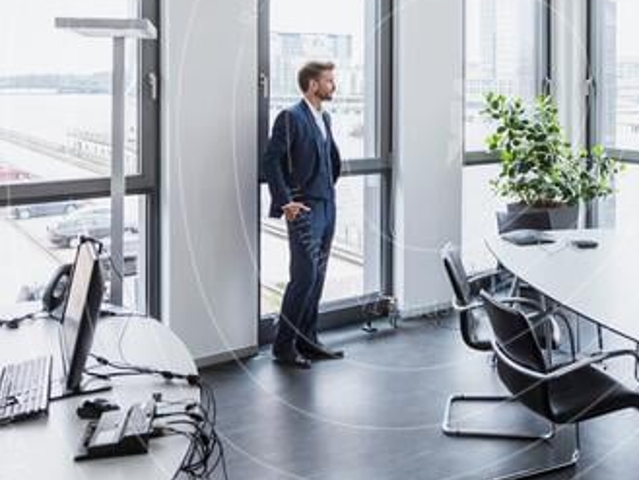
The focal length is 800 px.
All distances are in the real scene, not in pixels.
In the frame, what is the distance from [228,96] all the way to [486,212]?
7.06ft

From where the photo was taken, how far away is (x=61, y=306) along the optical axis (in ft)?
9.88

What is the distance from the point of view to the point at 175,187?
14.3 ft

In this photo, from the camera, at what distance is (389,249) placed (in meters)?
5.27

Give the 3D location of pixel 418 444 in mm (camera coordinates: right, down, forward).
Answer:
(441, 864, 3481)

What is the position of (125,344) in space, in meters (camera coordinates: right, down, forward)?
(-0.57, 0.31, 2.64)

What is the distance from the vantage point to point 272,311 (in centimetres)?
486

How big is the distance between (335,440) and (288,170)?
1545 millimetres

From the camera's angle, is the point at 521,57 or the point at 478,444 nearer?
the point at 478,444

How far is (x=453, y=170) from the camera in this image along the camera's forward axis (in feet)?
17.5

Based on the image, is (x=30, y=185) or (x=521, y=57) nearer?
(x=30, y=185)

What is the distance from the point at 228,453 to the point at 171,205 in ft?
4.68

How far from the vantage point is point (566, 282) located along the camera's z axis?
3350 millimetres

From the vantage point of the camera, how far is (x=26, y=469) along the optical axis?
1811 millimetres

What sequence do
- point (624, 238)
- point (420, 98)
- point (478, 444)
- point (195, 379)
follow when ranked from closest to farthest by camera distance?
1. point (195, 379)
2. point (478, 444)
3. point (624, 238)
4. point (420, 98)

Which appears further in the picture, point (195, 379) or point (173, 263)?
point (173, 263)

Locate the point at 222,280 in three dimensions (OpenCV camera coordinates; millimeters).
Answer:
(-496, 209, 4559)

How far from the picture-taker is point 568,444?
3357mm

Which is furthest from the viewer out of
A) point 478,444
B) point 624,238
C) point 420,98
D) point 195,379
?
point 420,98

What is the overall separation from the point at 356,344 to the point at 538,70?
8.31ft

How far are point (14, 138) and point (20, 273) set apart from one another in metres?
0.63

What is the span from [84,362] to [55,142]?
6.98 feet

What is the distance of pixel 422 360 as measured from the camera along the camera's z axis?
4.53 m
